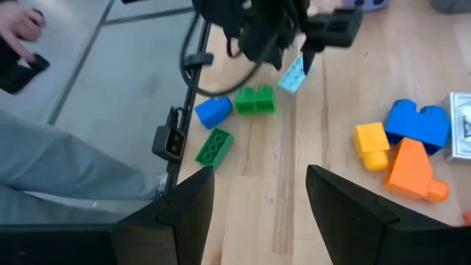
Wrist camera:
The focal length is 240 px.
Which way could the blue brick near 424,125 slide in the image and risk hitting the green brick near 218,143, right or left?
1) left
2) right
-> 1
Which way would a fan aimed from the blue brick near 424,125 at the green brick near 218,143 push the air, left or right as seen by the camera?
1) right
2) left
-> 2
